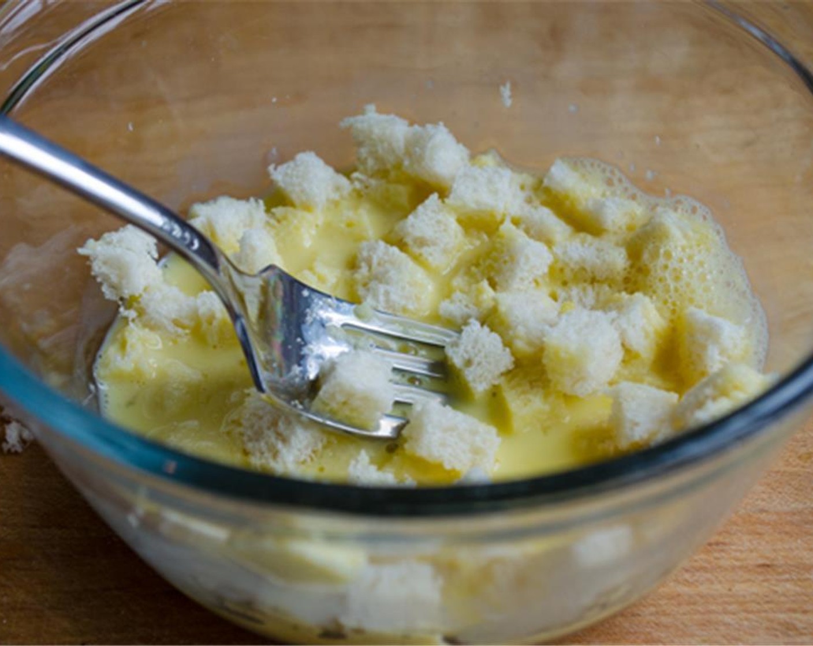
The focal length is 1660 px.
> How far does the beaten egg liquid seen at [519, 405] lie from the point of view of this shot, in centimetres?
Around 31.4 cm
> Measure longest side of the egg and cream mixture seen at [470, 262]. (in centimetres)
Around 13.0 cm
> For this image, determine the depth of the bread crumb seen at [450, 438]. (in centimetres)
Around 29.8 cm
